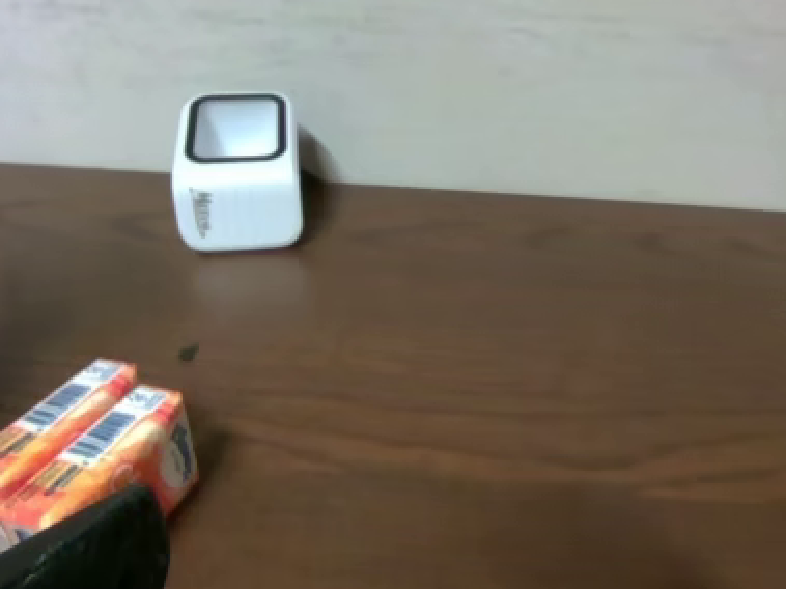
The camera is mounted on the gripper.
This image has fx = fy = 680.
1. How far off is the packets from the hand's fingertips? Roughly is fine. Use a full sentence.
The packets is located 0.23 metres from the end effector's fingertips.
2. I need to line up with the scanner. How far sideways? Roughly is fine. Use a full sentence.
The sideways correction needed to align the end effector with the scanner is 0.18 metres to the left.
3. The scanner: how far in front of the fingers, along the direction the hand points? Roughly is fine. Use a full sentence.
In the pointing direction, the distance still to close between the jaws and the scanner is 0.40 metres.
